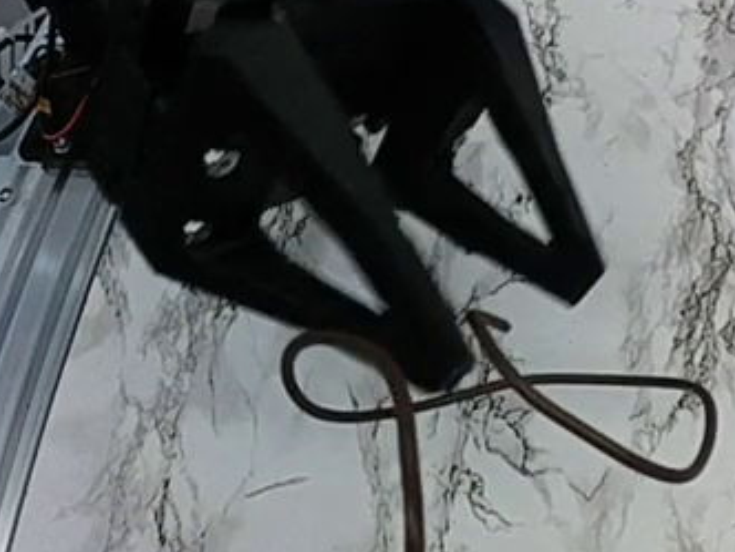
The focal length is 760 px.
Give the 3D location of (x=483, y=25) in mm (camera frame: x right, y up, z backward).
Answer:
(29, 63, -185)

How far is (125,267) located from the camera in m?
0.389

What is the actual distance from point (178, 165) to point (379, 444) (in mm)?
204

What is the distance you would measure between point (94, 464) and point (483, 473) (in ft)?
0.585

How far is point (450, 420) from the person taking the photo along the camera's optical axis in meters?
0.331

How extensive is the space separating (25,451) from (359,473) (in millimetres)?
166

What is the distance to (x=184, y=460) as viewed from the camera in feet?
1.096

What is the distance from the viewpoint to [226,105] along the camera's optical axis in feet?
0.465

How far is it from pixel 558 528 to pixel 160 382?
193mm

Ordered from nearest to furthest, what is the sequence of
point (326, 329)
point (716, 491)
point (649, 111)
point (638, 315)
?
point (326, 329) < point (716, 491) < point (638, 315) < point (649, 111)

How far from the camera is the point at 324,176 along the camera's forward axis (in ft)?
0.459

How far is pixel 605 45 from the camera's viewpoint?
0.432 meters

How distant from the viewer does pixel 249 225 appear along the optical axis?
17.1 cm

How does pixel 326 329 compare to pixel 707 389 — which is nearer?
pixel 326 329

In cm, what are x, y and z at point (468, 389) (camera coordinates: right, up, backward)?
(4.5, -5.0, -33.7)

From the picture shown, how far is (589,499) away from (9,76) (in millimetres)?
441

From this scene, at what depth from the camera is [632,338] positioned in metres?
0.339

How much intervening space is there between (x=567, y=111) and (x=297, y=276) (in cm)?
28.8

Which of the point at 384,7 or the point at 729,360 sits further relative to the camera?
the point at 729,360

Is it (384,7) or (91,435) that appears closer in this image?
(384,7)

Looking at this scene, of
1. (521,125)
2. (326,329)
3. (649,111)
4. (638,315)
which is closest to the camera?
(326,329)

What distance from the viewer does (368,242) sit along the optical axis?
0.471 feet

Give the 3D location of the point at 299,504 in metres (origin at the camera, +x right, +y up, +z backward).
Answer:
(-0.029, -0.098, -0.319)
